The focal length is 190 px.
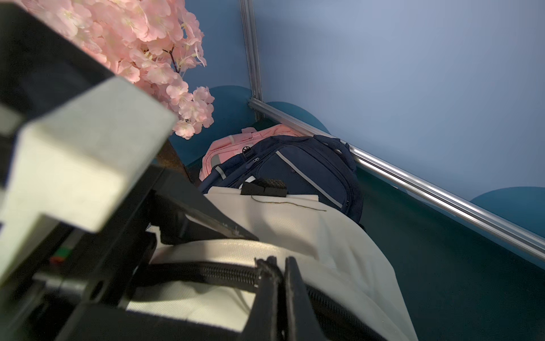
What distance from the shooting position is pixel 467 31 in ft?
1.114

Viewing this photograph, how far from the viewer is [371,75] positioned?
50.3cm

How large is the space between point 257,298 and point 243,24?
846 mm

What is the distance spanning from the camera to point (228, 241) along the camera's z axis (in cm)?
11.8

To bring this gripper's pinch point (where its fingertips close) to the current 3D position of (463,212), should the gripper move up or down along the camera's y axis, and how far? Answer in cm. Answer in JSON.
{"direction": "down", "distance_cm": 5.3}

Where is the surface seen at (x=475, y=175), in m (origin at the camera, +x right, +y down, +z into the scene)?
(0.472, 0.020, 0.439)

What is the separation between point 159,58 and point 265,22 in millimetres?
490

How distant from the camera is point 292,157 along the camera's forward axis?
577mm

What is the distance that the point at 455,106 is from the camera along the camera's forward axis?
0.405m

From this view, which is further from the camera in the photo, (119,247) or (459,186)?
(459,186)

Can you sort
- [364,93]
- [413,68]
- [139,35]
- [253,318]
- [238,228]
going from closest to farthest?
[253,318]
[238,228]
[139,35]
[413,68]
[364,93]

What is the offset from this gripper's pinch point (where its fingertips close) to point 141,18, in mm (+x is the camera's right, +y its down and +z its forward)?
(-179, -237, 162)

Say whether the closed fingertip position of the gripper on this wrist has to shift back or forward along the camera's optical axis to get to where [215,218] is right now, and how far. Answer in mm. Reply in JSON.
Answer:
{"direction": "forward", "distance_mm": 24}

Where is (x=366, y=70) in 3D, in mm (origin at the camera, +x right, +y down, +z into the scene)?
(253, -237, 505)

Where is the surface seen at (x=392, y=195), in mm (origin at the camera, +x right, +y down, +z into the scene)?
(380, 85, 592)

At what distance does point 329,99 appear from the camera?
0.640m

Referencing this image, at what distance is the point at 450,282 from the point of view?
42.6 centimetres

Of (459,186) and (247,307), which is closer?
(247,307)

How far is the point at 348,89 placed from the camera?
0.572 meters

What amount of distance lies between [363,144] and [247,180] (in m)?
0.393

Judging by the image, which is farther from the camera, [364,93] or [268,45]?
[268,45]

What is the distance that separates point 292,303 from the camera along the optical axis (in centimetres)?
6.7

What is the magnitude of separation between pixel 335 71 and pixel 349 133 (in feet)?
0.633

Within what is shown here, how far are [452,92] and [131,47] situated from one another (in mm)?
603

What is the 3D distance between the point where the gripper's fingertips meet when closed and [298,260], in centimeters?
1.4

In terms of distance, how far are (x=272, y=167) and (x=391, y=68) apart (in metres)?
0.379

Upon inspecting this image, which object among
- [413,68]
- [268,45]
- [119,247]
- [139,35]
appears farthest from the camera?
[268,45]
